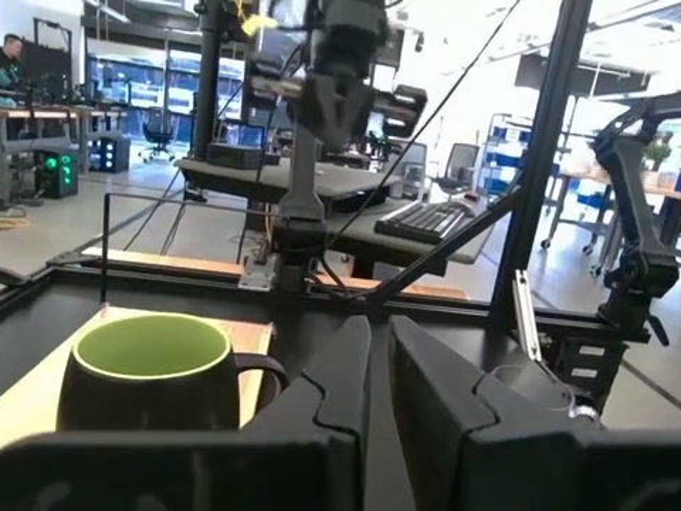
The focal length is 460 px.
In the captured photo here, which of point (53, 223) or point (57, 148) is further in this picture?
point (57, 148)

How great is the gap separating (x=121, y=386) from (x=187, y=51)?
5554 millimetres

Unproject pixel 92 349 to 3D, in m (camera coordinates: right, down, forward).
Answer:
(-0.146, 0.056, 0.268)

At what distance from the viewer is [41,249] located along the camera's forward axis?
3.226 metres

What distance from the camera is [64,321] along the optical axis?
59.0 cm

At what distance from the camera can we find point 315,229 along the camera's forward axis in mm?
728

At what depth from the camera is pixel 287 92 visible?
46.4 centimetres

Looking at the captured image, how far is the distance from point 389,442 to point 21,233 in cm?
395.5

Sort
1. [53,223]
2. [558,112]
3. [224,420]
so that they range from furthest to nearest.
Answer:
[53,223], [558,112], [224,420]

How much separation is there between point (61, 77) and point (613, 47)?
5.675m

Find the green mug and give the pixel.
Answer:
(151, 376)

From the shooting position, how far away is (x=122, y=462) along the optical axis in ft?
0.116

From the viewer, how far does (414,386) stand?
0.269ft

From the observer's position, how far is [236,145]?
4.042ft

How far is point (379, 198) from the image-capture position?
4.672ft

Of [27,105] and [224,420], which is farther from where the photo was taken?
[27,105]

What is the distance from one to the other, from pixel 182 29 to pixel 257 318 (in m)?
5.251

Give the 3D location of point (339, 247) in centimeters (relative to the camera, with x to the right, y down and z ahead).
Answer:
(-0.2, -1.7, 105.4)
